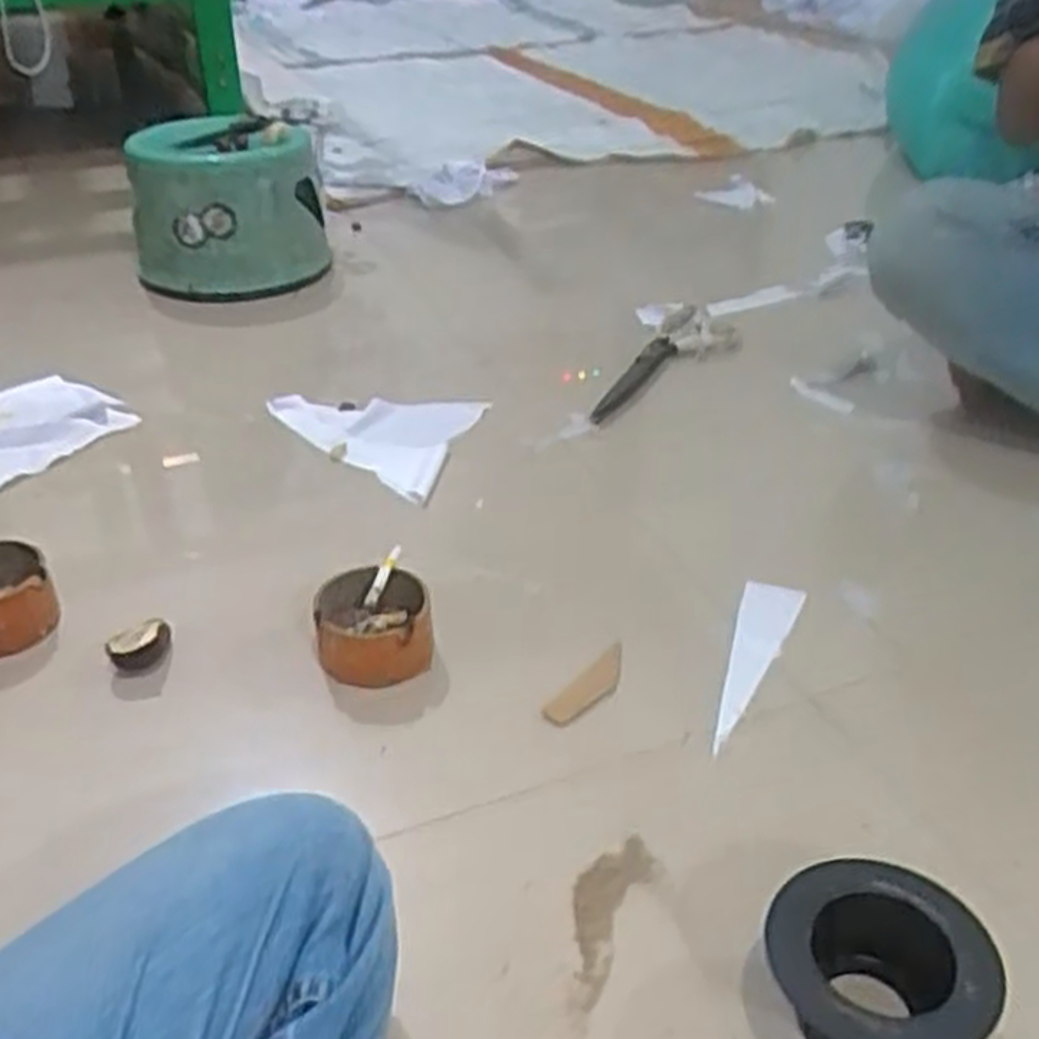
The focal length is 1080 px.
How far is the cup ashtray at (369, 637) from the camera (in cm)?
77.6
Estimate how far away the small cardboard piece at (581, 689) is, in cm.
75.4
